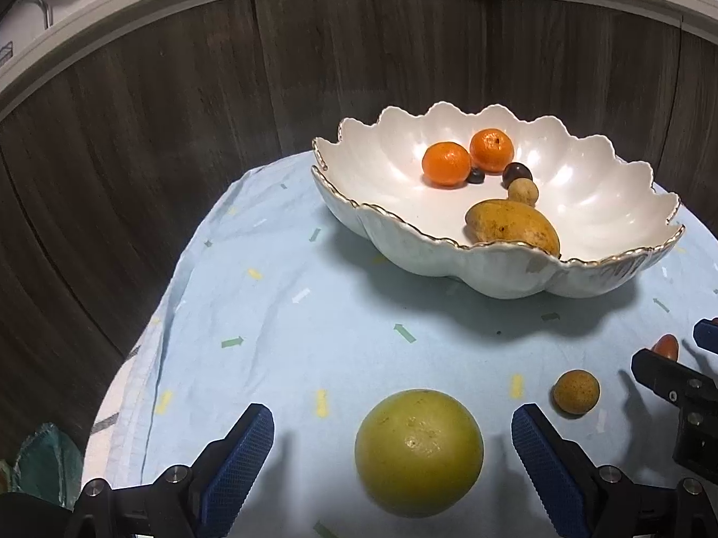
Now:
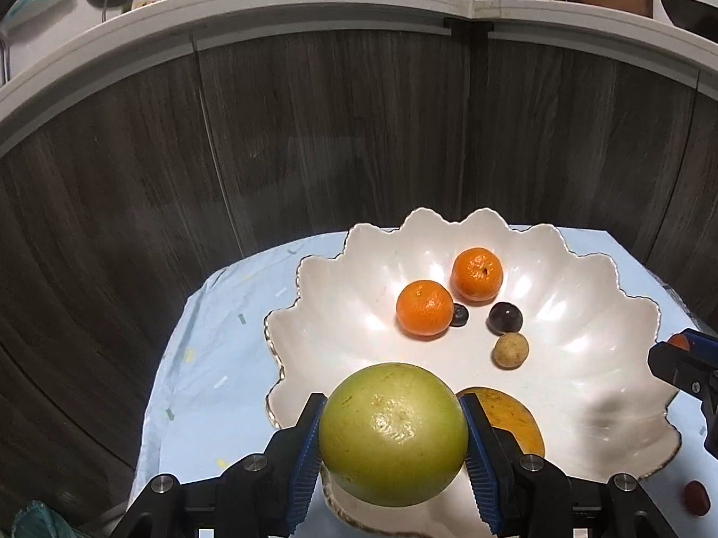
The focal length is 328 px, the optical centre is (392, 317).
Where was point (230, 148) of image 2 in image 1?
[278, 69]
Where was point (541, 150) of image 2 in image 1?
[552, 88]
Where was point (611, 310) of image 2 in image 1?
[612, 175]
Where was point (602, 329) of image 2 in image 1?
[608, 189]
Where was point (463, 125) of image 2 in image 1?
[483, 71]
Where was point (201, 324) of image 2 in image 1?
[244, 193]
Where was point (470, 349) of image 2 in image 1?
[487, 197]
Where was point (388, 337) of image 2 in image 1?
[415, 187]
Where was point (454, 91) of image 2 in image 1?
[473, 41]
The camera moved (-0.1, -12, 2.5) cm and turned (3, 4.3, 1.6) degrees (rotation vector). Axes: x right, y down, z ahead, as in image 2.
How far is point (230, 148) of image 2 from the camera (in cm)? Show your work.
Same point in image 1: (278, 69)
Lens distortion: too large to triangulate
Estimated depth ≈ 31.6 cm
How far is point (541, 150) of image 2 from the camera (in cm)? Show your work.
Same point in image 1: (552, 88)
Lens distortion: too large to triangulate
Estimated depth ≈ 44.2 cm
